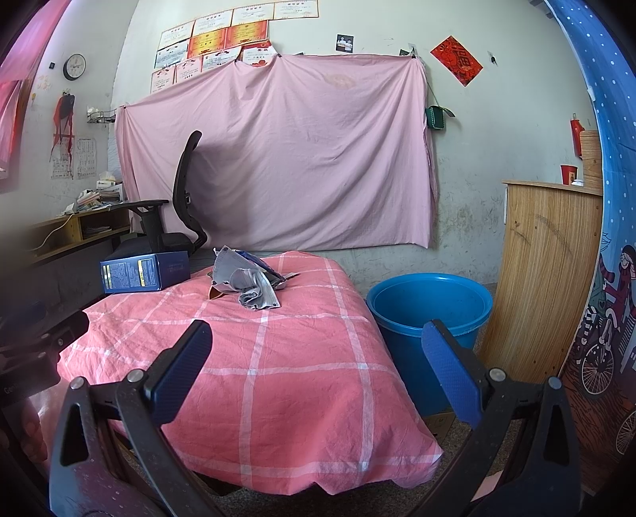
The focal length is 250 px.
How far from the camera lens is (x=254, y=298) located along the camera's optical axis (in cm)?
33.9

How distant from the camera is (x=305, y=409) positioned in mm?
171

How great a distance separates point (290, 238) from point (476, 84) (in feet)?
5.411

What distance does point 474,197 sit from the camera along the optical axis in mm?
1287

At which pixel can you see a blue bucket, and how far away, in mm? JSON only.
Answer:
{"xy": [427, 314], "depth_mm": 565}

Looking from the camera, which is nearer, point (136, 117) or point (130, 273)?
point (130, 273)

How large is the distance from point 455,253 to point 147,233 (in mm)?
1670

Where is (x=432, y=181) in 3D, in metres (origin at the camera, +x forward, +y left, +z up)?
(1.209, -0.664, 0.398)

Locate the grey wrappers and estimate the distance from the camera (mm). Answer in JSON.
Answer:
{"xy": [251, 284], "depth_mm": 362}

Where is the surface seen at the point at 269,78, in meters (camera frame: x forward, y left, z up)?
(1.100, 0.249, 0.986)

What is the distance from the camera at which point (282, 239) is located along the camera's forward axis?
1.325 m

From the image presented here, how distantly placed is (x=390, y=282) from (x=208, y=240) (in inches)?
43.49

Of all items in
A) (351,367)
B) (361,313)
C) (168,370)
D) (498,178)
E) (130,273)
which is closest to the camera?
(168,370)

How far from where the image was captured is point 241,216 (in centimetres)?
129.2

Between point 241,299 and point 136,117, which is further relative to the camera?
point 136,117

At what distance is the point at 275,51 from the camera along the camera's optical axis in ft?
3.456

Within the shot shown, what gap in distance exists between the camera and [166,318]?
0.320m

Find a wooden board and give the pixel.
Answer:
(545,278)

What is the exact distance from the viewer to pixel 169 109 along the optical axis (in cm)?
110.3

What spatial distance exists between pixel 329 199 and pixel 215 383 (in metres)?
1.145
